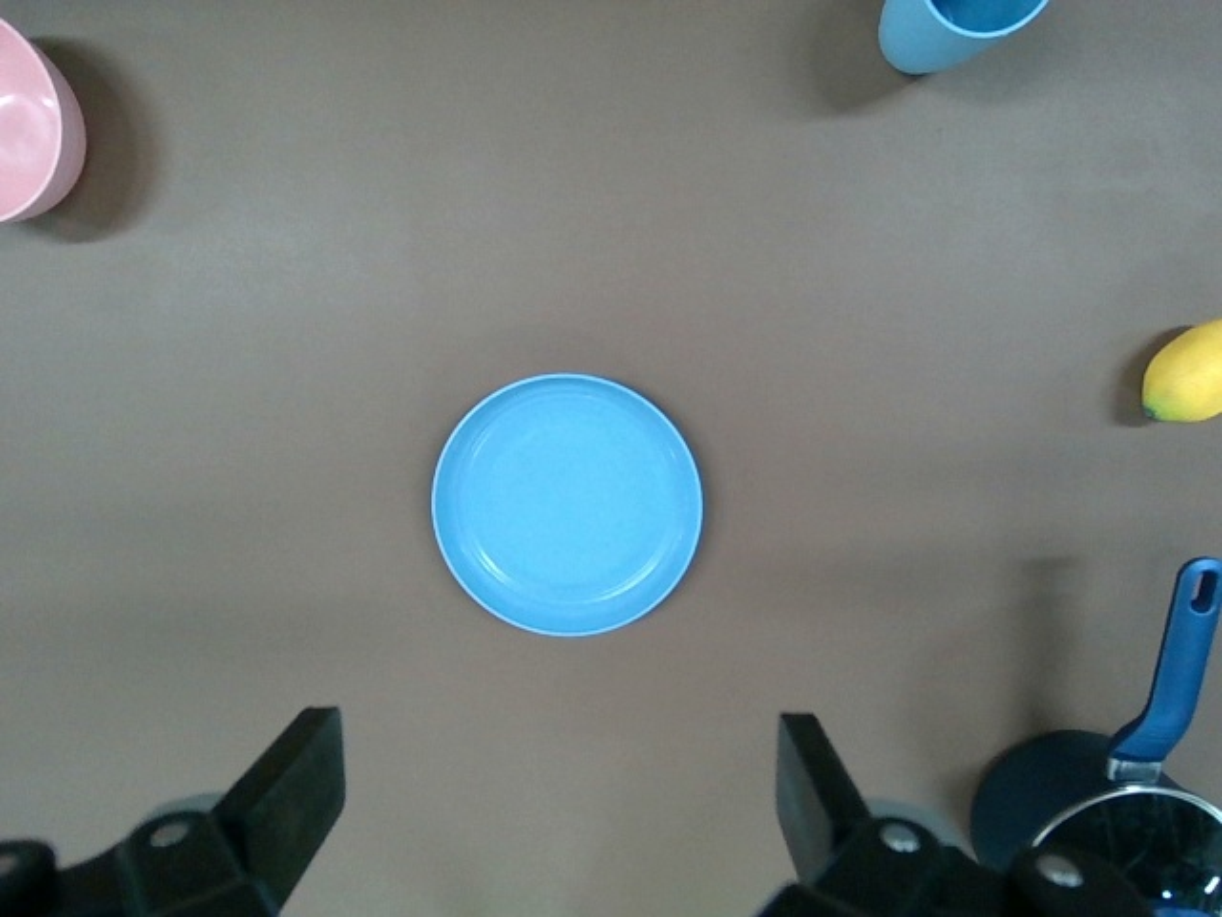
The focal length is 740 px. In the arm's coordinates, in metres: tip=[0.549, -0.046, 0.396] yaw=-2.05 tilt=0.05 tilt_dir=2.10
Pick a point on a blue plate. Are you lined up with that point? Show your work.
Blue plate: pixel (568, 505)
Going straight down, the gripper lands at: (611, 455)
Error right in the image ≈ -0.034 m
Error up in the image ≈ -0.038 m
Image right, in the arm's axes = (cos(yaw), sin(yaw)) = (cos(-2.05), sin(-2.05)) = (-0.461, -0.887)
Image up, in the arm's axes = (-sin(yaw), cos(yaw)) = (0.887, -0.461)
Move = error right × image right + error up × image up = -0.034 × (-0.461, -0.887) + (-0.038) × (0.887, -0.461) = (-0.018, 0.048) m
Goal = tip + move = (0.549, -0.046) + (-0.018, 0.048) = (0.531, 0.002) m
Distance to move = √((-0.018)² + 0.048²) = 0.051 m
Lined up (within 0.02 m)? 0.051 ≥ 0.02, so no
